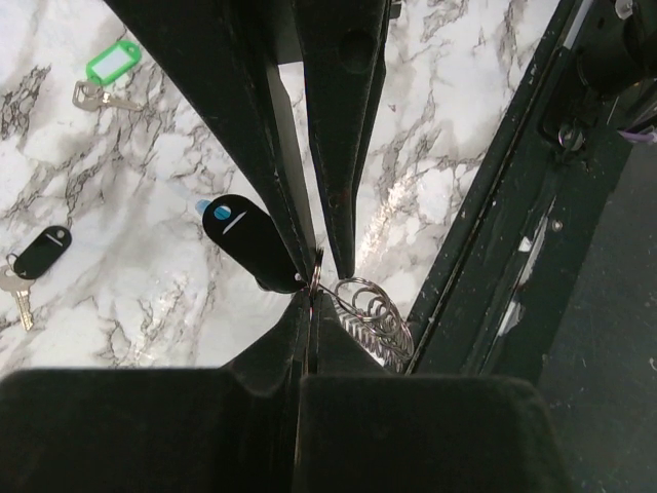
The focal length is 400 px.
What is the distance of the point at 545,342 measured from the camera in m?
0.409

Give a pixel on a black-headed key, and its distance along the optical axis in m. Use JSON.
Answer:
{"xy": [252, 241], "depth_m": 0.154}

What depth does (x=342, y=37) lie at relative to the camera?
0.265 ft

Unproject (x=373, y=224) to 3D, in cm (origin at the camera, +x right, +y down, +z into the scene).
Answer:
(3.9, -2.5, 38.0)

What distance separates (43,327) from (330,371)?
1.075 ft

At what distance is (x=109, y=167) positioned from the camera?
33.3 centimetres

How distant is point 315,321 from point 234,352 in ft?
0.828

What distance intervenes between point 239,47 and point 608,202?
19.00 inches

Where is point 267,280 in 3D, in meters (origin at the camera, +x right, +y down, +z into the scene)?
(-0.024, 0.011, 0.152)

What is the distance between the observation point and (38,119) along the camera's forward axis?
324 millimetres

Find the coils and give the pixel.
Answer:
[370, 313]

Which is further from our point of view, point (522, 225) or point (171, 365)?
point (522, 225)

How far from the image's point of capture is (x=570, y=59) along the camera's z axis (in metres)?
0.442

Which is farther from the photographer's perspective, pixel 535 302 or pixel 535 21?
pixel 535 21

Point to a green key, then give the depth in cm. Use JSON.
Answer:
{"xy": [107, 67], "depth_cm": 33.5}

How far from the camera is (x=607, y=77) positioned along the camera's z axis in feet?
1.354

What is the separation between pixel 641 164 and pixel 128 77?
0.542m

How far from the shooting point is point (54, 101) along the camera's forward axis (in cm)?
32.7

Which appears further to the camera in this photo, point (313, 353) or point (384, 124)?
point (384, 124)

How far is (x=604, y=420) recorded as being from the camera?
418mm
